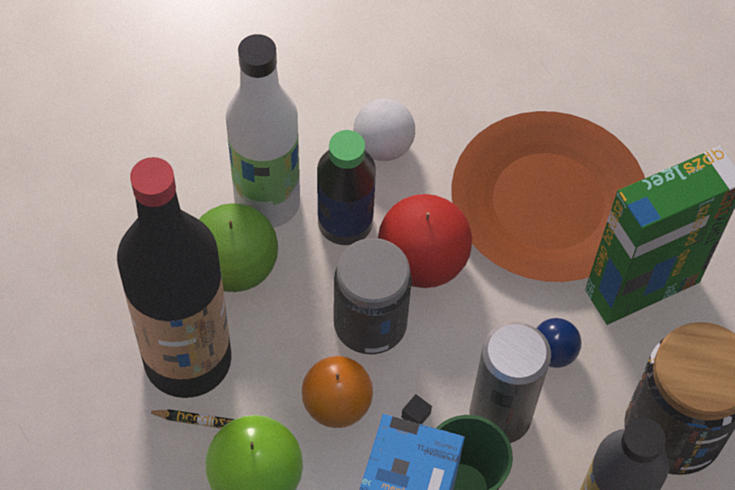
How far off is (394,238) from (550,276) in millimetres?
148

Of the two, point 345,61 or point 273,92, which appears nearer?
point 273,92

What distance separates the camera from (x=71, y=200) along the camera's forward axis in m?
1.382

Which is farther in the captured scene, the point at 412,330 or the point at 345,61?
the point at 345,61

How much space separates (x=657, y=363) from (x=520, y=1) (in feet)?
1.543

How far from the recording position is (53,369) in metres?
1.302

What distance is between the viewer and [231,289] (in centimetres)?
130.6

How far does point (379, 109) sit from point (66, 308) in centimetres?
32.9

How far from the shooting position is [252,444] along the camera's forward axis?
118.6 centimetres

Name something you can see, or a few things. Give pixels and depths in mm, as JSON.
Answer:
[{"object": "can", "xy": [511, 377], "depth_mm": 1163}]

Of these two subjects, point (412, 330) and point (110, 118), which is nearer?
point (412, 330)

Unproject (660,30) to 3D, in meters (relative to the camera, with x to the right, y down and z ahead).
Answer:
(0.286, -0.210, 1.489)

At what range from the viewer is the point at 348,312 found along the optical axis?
1253 mm

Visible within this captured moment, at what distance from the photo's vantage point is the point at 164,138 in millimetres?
1416

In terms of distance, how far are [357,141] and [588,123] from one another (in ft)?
0.856

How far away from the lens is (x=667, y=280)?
4.296 feet

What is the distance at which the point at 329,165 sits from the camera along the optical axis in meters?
1.280

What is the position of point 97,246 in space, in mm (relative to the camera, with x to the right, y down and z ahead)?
(-241, 2, 1360)
